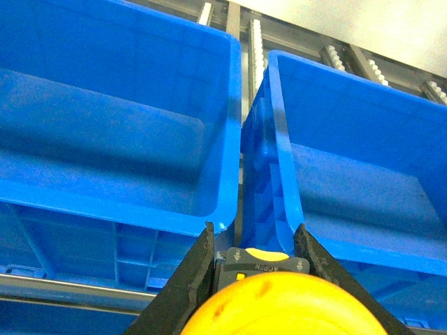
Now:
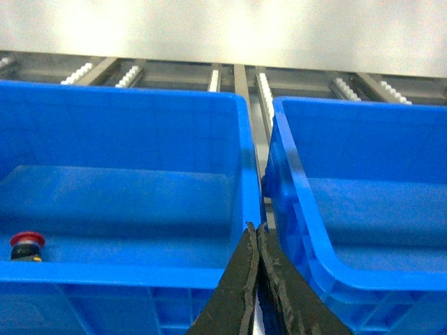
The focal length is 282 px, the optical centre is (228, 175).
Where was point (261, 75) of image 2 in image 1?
[255, 21]
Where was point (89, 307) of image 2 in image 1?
[42, 232]
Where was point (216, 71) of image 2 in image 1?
[208, 4]
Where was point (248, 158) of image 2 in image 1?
[234, 109]
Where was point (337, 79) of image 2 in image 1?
[330, 47]
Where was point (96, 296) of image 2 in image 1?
[52, 222]
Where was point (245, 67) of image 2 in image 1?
[241, 8]
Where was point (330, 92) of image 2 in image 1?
[320, 59]
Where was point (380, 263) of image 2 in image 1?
[330, 232]
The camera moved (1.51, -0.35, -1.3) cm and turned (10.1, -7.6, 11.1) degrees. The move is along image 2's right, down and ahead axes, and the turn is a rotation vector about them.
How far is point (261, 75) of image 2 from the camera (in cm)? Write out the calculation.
Match in image 1: (255, 21)
Lens distortion: small
With the camera's turn undone = (255, 21) rotated by (-10.1, 7.6, -11.1) degrees = (266, 73)
Parallax in x = 266 - 261 = 5 px, too small to triangulate
Depth ≈ 97.2 cm
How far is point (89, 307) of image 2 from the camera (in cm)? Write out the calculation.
Match in image 1: (42, 232)
Lens distortion: small
With the camera's turn undone = (42, 232) rotated by (-10.1, 7.6, -11.1) degrees = (101, 311)
Parallax in x = 101 - 89 = 12 px
Pixels from centre = 101 - 228 = -127 px
Depth = (focal length * move right - pixels from centre * move ahead) / parallax = (282 * 1.51 - (-127) * (-1.3)) / 12 = (425.82 - 165.1) / 12 = 260.72 / 12 = 21.7 cm
